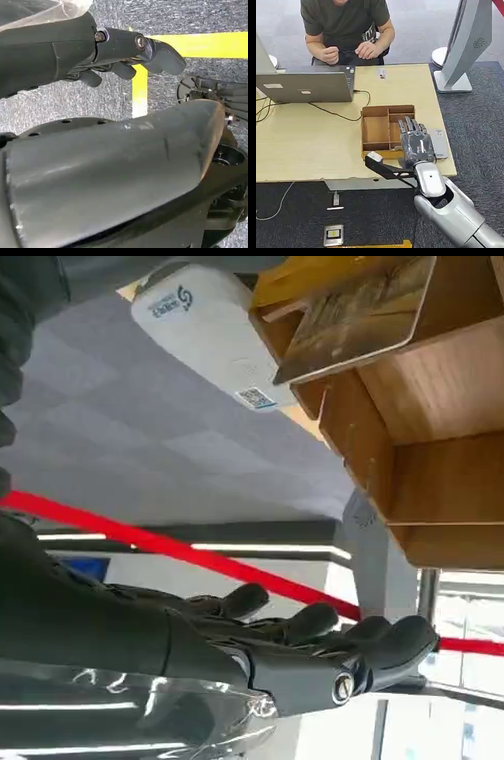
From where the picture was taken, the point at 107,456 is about 3.03 m away.
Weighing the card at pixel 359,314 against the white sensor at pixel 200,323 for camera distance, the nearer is the card.
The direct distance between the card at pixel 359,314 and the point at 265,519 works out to 3.39 m.
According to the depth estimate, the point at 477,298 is 0.15 m from the camera.
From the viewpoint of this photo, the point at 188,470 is 2.92 m away.
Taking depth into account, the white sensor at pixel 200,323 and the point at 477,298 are 0.16 m apart.
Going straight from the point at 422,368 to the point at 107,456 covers 2.99 m.
